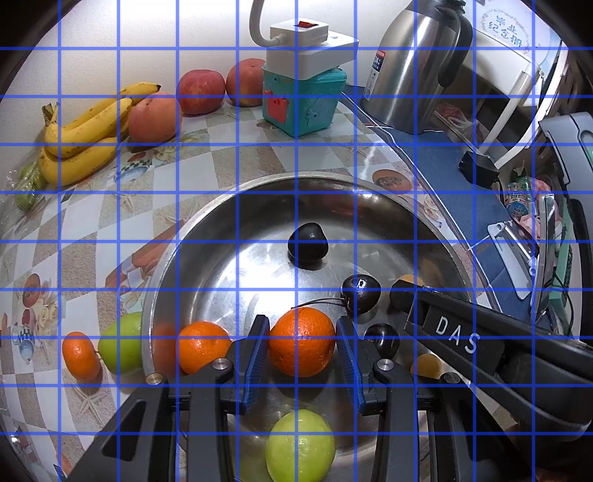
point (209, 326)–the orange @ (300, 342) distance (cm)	5.4
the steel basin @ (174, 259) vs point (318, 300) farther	point (318, 300)
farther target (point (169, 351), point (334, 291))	point (334, 291)
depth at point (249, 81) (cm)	23.1
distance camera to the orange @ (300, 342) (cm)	10.5
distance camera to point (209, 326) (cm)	11.9
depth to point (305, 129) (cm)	23.5
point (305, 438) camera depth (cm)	9.3
